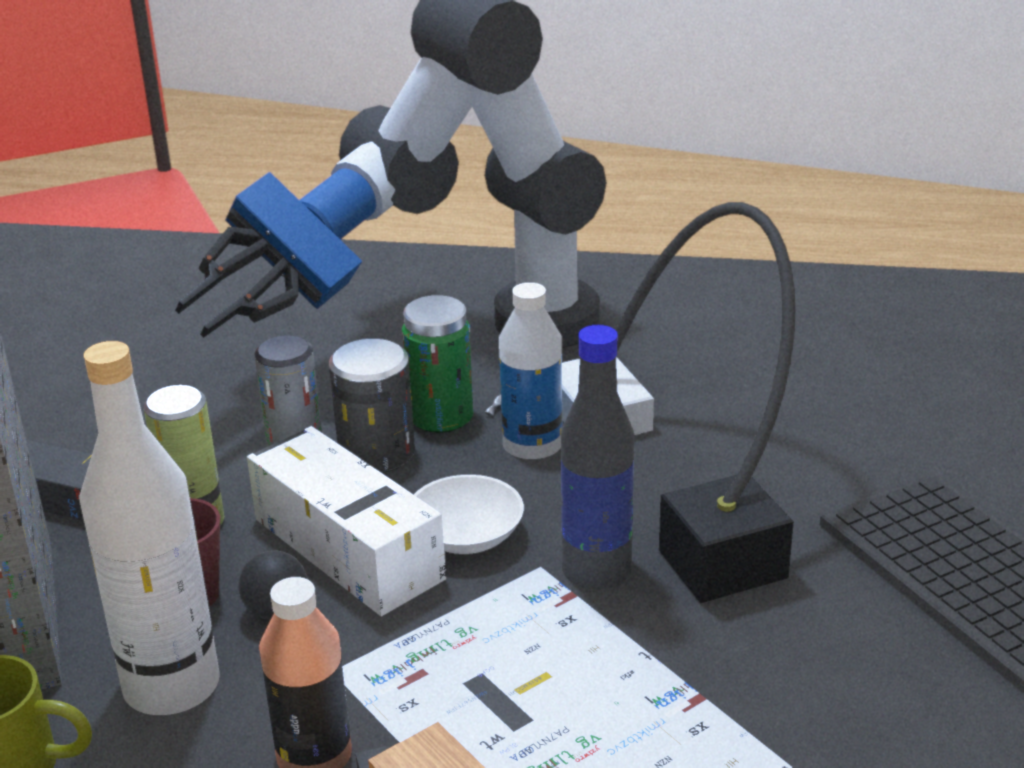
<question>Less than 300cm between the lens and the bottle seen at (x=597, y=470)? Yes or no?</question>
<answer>Yes.</answer>
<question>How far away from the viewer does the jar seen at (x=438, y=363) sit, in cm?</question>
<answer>The jar seen at (x=438, y=363) sits about 141cm away.</answer>
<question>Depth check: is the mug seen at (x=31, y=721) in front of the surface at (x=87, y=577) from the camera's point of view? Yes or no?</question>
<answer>Yes.</answer>
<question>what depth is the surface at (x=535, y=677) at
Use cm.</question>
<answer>Estimated at 116cm.</answer>
